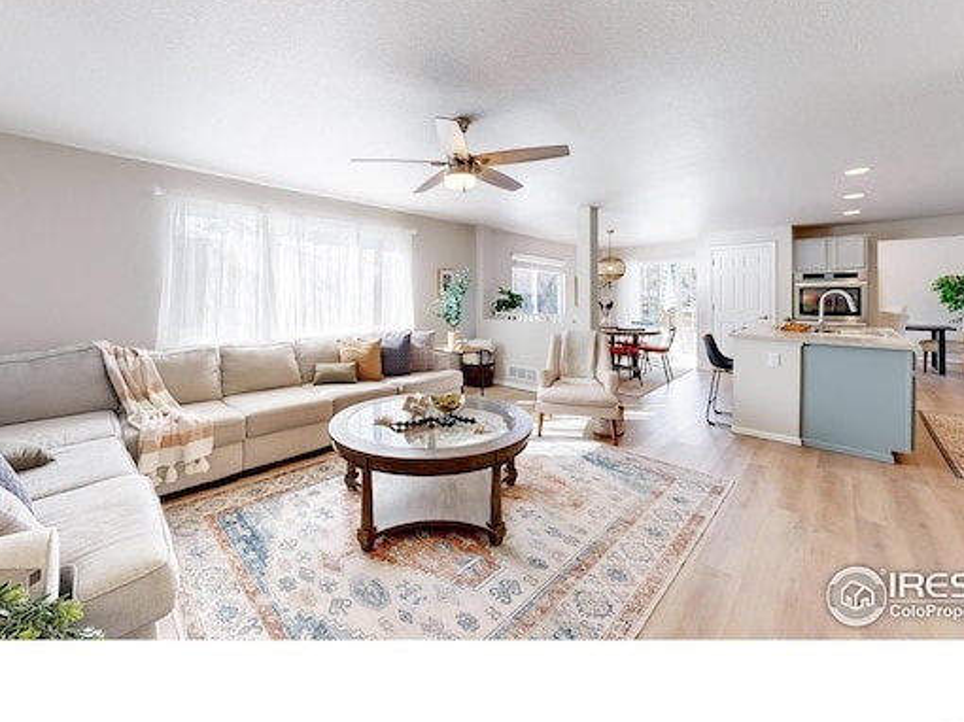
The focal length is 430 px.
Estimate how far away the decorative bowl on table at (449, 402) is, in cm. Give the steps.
Edge pixels: (431, 405), (465, 400)
Actual size: about 21.6 cm
Apparent size = sqrt((465 - 431)^2 + (405 - 400)^2) = 34 px
Distance = focal length * actual size / apparent size = 430 * 21.6 / 34 = 273.2 cm
